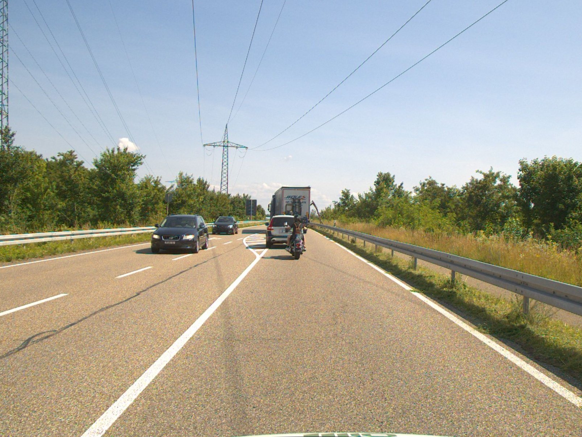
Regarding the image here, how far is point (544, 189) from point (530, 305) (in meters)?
29.0

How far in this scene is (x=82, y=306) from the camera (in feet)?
32.5

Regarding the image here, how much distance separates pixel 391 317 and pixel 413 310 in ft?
2.75

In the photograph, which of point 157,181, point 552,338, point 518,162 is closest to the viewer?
point 552,338

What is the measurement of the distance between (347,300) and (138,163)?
3647 centimetres

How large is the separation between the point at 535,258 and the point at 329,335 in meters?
10.5

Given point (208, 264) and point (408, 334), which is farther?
point (208, 264)

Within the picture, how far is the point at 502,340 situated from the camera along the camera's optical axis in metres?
7.29

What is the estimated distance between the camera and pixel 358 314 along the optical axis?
903 centimetres

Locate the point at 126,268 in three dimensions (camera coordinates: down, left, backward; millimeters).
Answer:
(1329, 4592, -16668)

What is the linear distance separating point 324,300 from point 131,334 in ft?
13.2

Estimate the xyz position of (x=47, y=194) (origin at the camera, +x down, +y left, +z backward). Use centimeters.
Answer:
(-154, 1622, -3991)

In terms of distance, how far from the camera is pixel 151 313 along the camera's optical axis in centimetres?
914

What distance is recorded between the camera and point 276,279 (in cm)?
1415

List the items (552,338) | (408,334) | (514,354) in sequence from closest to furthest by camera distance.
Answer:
(514,354), (552,338), (408,334)

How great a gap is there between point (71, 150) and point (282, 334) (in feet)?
118

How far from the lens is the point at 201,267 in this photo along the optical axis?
57.0ft

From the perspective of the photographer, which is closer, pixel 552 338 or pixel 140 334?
pixel 552 338

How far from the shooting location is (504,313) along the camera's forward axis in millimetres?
8812

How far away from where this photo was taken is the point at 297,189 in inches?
2070

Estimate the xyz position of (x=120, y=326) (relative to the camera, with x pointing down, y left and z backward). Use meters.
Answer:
(1.38, 2.29, -8.07)

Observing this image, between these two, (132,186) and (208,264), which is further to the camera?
(132,186)

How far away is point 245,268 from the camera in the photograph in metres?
17.1
